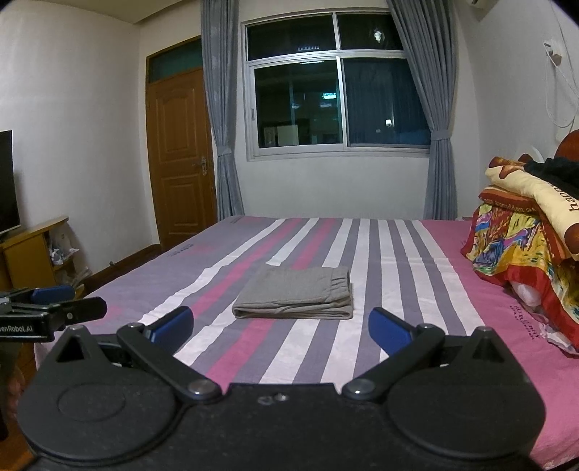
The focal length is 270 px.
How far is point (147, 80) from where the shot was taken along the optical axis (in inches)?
84.26

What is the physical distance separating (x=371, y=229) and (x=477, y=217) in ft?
1.727

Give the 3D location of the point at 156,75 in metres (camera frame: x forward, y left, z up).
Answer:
(2.148, 1.371, 1.847)

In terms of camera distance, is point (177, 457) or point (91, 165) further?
point (91, 165)

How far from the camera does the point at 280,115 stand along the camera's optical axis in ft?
6.925

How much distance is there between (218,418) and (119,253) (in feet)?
8.784

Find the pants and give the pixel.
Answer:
(299, 294)

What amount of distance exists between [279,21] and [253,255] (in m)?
2.236

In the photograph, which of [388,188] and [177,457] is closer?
[177,457]

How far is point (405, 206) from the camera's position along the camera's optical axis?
6.739 ft

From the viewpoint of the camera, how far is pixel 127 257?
2.317 m

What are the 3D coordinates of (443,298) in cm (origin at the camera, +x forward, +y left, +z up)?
(62.6, -42.5, -13.0)

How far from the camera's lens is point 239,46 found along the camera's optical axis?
6.233ft

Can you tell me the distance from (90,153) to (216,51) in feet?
4.617

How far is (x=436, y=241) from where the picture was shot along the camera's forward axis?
1.041m

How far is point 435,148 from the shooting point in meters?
1.761

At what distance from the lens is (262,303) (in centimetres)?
63.0

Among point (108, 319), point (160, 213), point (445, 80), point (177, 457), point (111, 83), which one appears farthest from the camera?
point (160, 213)
